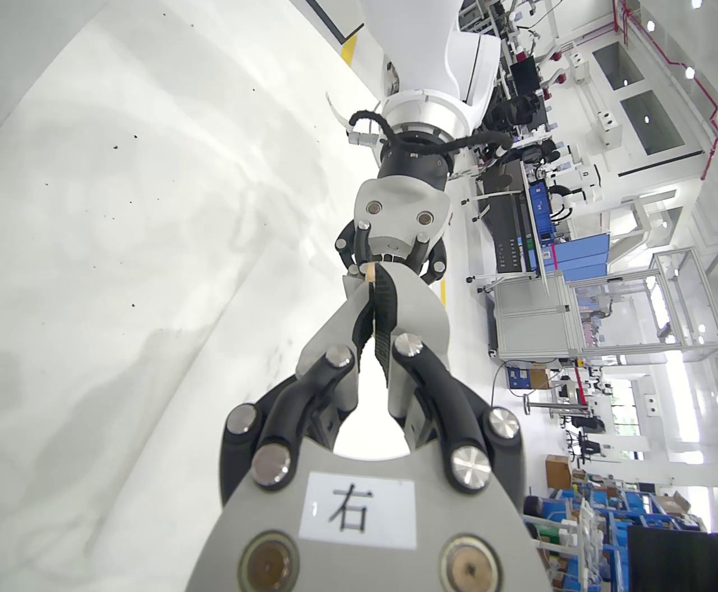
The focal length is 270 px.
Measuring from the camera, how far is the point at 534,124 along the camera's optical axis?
3.863 meters

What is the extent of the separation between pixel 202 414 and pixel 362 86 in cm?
60.0

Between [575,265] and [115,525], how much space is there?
7568 millimetres

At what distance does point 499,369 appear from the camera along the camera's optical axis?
306.4 centimetres

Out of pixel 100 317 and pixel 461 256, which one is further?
pixel 461 256

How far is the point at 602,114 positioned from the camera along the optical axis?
4627 millimetres

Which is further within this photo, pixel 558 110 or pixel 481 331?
pixel 558 110

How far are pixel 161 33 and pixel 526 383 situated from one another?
3.953 m

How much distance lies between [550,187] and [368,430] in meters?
4.137

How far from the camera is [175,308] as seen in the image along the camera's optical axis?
0.221 m

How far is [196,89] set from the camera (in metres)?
0.267

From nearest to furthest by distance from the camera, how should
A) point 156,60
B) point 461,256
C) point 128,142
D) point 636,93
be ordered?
1. point 128,142
2. point 156,60
3. point 461,256
4. point 636,93

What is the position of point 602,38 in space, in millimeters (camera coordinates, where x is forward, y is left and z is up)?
(4231, -4448, 4556)

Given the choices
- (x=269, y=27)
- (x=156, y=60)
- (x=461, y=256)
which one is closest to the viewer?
(x=156, y=60)

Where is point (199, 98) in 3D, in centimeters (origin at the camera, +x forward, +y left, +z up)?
(26.8, 17.1, 20.1)

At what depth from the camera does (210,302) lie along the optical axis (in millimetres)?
241

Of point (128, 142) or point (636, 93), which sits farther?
point (636, 93)

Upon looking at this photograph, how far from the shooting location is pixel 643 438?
180.88 inches

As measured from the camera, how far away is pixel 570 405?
12.188 feet

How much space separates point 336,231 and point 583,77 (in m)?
7.269

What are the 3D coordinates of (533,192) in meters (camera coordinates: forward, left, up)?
(2.733, -1.830, 0.993)

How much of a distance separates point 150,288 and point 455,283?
2.559m

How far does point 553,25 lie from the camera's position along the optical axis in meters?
4.152
